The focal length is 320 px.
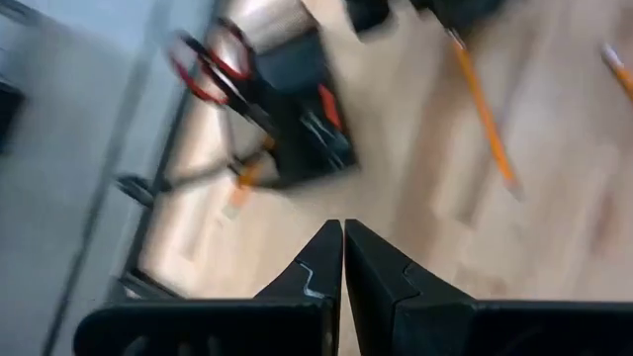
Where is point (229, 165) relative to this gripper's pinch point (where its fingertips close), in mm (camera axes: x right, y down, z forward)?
(-97, -34, 205)

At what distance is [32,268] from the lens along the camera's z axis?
1.89m

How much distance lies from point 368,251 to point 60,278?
2.31 metres

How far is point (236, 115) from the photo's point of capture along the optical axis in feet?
1.07

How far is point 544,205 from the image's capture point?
0.998ft

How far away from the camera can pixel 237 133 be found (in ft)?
1.07

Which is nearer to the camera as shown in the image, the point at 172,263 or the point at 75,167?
the point at 172,263

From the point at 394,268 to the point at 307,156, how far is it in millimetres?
306

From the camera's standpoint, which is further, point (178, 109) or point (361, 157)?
point (178, 109)

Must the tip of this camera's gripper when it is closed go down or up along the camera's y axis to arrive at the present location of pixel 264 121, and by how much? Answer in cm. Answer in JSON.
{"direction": "up", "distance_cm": 7.9}

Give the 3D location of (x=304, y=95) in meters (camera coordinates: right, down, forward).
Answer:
(-0.018, -0.105, 0.391)

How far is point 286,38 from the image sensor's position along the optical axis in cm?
42.0

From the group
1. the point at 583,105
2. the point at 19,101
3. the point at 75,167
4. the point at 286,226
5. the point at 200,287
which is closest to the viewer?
the point at 583,105

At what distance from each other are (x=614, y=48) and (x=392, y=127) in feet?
0.70

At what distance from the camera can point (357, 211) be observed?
1.221 ft

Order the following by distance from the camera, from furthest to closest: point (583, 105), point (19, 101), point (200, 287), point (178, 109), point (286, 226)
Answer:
1. point (19, 101)
2. point (178, 109)
3. point (200, 287)
4. point (286, 226)
5. point (583, 105)

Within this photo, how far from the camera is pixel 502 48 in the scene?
0.33 metres

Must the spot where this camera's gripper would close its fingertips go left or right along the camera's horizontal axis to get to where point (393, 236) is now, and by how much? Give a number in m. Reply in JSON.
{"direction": "right", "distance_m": 0.072}

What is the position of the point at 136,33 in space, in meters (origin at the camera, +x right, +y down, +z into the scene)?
(-1.043, -0.850, 1.821)

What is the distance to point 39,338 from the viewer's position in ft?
5.86

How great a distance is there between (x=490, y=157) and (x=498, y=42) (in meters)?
0.12

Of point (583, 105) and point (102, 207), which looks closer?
point (583, 105)

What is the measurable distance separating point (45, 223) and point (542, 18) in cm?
247.6

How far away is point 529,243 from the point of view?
306 mm

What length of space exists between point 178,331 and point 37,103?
9.182 feet

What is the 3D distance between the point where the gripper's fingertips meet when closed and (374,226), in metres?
0.26

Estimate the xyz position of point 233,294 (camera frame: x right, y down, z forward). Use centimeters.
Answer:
(-11.2, 15.0, 42.2)
